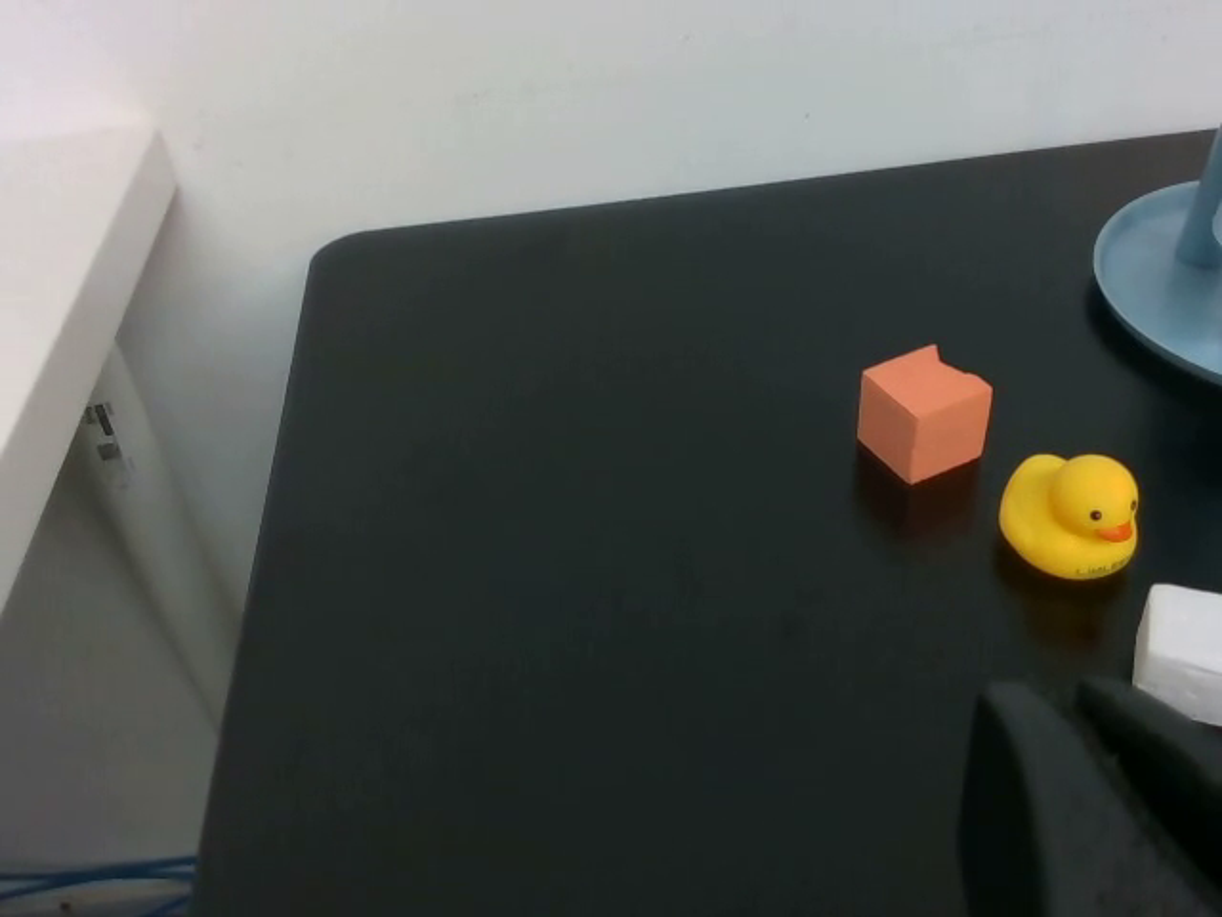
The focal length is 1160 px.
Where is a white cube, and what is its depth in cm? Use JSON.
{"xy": [1182, 652], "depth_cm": 37.3}
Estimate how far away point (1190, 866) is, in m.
0.083
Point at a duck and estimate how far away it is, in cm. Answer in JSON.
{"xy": [1070, 512], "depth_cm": 42.3}
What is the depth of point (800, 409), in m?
0.522
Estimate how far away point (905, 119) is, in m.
0.685
